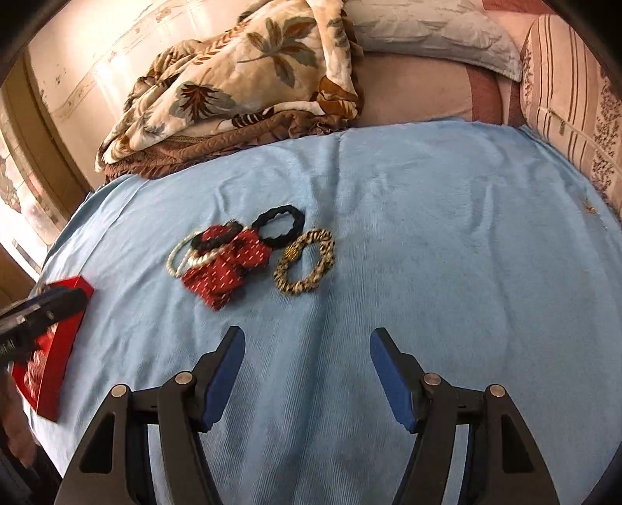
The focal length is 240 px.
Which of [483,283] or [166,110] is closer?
[483,283]

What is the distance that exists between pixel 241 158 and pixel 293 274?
30.0 centimetres

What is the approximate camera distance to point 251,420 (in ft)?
0.427

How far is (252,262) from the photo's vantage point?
0.636ft

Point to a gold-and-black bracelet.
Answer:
(305, 262)

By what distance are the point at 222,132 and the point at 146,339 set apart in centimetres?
40.7

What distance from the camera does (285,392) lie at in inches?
5.45

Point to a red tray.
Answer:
[58, 361]

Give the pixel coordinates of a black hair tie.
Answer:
(279, 227)

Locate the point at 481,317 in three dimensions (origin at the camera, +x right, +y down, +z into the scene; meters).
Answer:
(0.125, 0.035, 0.135)

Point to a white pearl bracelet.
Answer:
[177, 258]

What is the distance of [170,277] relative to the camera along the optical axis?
236mm

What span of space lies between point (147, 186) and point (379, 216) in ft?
1.760

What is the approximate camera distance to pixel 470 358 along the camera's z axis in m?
0.122

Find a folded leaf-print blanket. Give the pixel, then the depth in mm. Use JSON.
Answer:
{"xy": [233, 78], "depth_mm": 308}

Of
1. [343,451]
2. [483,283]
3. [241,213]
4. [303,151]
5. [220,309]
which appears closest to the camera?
[343,451]

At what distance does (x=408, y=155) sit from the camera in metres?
0.280

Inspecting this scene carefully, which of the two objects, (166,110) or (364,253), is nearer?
(364,253)

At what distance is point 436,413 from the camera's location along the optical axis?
0.168 ft

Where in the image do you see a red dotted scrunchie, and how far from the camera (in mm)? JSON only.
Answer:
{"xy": [225, 269], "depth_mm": 189}

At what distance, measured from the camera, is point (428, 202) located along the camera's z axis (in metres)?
0.216

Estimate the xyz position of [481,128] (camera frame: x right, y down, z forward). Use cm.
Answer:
(33.0, -26.6, 30.3)

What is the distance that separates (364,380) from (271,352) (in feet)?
0.219
